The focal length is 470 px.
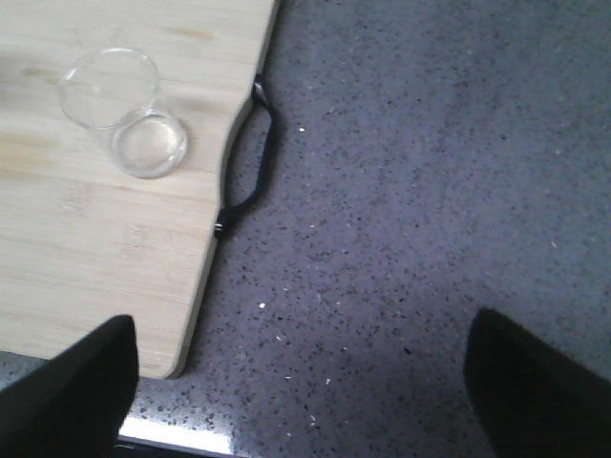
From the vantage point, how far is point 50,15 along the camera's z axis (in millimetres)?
328

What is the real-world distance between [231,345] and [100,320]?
7.0cm

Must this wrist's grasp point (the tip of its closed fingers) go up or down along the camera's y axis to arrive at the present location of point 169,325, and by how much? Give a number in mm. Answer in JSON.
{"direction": "down", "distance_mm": 24}

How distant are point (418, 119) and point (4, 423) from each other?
0.928 ft

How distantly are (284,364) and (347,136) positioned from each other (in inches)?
5.80

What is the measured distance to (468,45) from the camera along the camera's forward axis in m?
0.33

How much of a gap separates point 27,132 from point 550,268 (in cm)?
32.6

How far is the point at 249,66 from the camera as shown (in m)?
0.31

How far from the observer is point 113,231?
0.27m

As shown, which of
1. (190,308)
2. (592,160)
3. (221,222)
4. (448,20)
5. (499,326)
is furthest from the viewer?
(448,20)

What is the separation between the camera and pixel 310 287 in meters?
0.27

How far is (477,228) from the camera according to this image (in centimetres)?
28.0

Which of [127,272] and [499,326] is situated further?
[127,272]

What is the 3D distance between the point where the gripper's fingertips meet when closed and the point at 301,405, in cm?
14.6

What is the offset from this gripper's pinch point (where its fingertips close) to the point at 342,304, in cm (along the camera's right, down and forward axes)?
(1.8, 1.7, 14.8)

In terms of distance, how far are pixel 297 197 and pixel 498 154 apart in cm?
13.0

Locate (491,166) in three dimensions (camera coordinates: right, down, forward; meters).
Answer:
(0.114, -0.033, 0.294)

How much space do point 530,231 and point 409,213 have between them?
71mm

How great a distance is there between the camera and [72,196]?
277 millimetres

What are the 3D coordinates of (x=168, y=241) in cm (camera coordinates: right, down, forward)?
(-7.9, 1.3, 26.4)

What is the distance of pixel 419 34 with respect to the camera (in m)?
0.33

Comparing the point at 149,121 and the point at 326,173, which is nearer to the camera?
the point at 149,121

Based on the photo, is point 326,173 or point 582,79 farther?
point 582,79

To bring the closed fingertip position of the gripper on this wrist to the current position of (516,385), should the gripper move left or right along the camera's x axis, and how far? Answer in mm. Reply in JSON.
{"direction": "right", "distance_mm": 40}

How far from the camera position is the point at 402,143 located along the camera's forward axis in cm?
30.2

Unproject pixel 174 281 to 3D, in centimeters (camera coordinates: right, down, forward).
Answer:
(-7.3, 3.4, 25.5)

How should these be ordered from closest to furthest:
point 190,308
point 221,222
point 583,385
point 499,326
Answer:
point 583,385 < point 499,326 < point 190,308 < point 221,222
